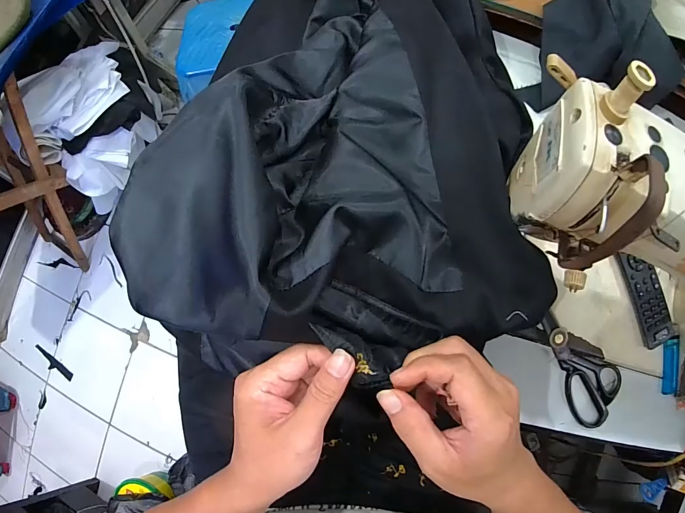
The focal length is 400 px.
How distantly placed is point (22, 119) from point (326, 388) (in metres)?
0.94

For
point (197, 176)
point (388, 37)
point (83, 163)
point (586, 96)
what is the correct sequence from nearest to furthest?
1. point (586, 96)
2. point (197, 176)
3. point (388, 37)
4. point (83, 163)

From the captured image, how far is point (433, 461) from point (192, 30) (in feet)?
3.25

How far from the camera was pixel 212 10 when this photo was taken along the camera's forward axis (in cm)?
85.5

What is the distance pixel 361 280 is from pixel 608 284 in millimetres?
298

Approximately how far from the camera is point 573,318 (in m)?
0.36

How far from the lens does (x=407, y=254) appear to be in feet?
0.86

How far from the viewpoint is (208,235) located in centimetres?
25.4

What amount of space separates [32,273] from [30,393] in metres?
0.46

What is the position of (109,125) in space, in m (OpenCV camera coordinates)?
(-0.615, -0.352, 0.898)

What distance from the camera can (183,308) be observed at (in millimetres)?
268

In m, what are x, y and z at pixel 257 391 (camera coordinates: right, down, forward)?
(-0.051, 0.082, 0.230)

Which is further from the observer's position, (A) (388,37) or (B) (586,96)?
(A) (388,37)

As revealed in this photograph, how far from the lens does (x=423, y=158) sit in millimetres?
330

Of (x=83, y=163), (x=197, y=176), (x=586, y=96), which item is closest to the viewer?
(x=586, y=96)

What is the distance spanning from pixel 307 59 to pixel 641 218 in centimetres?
32.6

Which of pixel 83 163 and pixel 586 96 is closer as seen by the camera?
pixel 586 96

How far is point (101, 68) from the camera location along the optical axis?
0.84 meters

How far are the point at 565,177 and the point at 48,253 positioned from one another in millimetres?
1599

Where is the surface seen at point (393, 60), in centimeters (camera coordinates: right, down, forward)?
(5.1, -18.3, 34.2)

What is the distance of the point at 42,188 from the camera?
0.83 m

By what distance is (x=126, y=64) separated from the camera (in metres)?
0.90

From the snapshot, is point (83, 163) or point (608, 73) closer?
point (608, 73)
